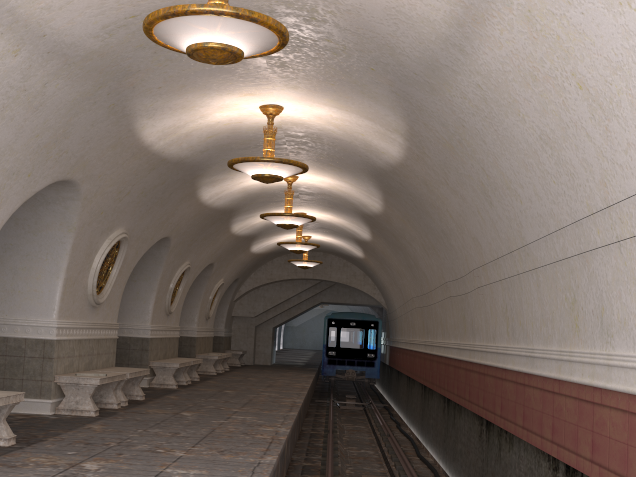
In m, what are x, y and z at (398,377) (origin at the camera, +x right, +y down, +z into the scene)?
(2.47, 4.28, 27.28)

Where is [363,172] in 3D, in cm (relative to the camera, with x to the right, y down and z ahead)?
(70, -101, 1372)

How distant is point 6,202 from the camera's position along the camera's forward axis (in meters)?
8.86

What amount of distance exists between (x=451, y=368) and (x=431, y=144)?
5.91m

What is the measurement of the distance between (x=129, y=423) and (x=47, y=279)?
222cm

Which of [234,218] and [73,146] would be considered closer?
[73,146]

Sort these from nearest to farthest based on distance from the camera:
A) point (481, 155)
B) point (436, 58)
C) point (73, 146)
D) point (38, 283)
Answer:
point (436, 58) < point (481, 155) < point (73, 146) < point (38, 283)

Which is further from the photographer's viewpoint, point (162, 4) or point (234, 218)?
point (234, 218)

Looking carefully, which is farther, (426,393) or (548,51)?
(426,393)

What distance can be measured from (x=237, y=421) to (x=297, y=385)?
29.5 feet

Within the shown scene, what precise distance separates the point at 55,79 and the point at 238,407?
747cm

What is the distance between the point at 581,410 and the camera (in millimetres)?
6987

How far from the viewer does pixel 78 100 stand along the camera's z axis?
339 inches

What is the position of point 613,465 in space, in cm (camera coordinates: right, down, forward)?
(203, 156, 614)

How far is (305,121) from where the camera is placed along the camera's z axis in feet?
38.1

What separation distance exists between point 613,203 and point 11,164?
557 centimetres

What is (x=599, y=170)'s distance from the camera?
19.4 ft

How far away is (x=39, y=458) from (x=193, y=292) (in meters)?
15.6

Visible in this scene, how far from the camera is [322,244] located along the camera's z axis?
89.8 feet

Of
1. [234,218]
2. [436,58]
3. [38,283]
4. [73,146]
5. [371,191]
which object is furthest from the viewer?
[234,218]

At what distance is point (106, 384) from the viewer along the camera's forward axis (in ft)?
41.6

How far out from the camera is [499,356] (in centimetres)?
1042

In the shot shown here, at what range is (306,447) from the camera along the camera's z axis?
1753 cm
